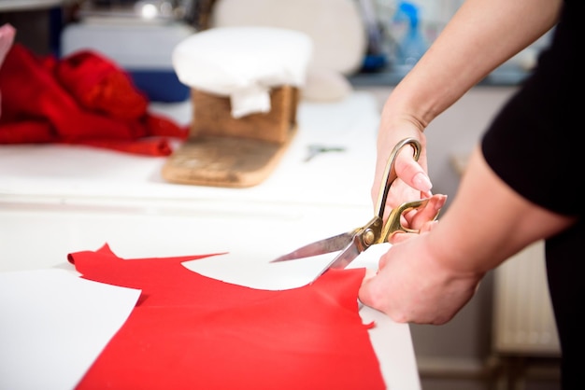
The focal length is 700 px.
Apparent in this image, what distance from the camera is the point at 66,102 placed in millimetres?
1202

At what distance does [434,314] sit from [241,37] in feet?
2.48

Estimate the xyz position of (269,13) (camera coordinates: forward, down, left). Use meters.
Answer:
(1.85, -0.48, 0.06)

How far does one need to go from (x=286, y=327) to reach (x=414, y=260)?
5.0 inches

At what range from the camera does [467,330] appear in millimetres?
2045

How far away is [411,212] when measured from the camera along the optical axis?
2.49 feet

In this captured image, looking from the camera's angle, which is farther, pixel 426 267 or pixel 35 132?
pixel 35 132

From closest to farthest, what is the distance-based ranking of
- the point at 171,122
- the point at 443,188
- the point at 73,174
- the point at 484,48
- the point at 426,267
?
the point at 426,267 → the point at 484,48 → the point at 73,174 → the point at 171,122 → the point at 443,188

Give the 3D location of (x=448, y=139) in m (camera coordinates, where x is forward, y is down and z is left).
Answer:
(1.95, -0.16, -0.43)

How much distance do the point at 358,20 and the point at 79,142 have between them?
0.94 meters

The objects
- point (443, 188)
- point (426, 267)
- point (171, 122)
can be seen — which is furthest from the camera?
point (443, 188)

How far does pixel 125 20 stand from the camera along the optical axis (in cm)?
167

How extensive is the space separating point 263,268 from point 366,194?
259 millimetres

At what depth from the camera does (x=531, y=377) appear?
2025 mm

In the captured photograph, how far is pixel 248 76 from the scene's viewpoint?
1089 millimetres

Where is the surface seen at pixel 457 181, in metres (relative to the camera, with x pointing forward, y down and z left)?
(1.96, -0.04, -0.46)

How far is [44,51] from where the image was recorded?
5.60 feet

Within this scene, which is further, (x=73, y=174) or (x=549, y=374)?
(x=549, y=374)

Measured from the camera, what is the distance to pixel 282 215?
0.91 metres

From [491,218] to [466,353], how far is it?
67.1 inches

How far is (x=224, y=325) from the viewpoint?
606 millimetres

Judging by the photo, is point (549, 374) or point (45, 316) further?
point (549, 374)

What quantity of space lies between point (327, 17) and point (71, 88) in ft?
2.78
